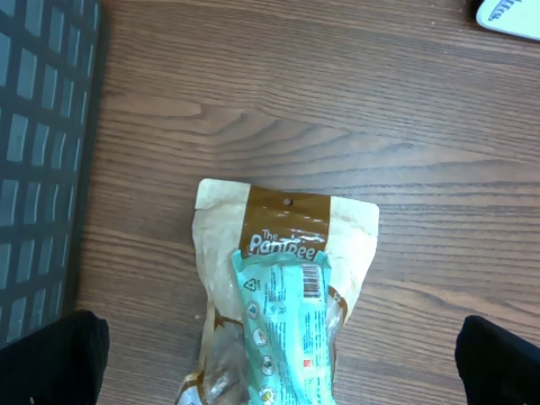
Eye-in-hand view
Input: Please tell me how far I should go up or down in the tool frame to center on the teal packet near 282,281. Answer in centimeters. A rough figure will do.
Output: For the arm to point straight at the teal packet near 282,281, its up/down shift in the tool frame is 10 cm down.
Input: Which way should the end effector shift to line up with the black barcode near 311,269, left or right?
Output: Right, as far as I can tell.
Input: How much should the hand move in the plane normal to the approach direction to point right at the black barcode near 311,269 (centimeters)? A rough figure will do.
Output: The gripper should go 3 cm right and 9 cm down.
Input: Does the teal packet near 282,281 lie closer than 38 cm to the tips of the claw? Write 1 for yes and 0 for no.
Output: 1
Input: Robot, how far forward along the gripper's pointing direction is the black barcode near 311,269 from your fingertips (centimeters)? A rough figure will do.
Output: 15 cm ahead.
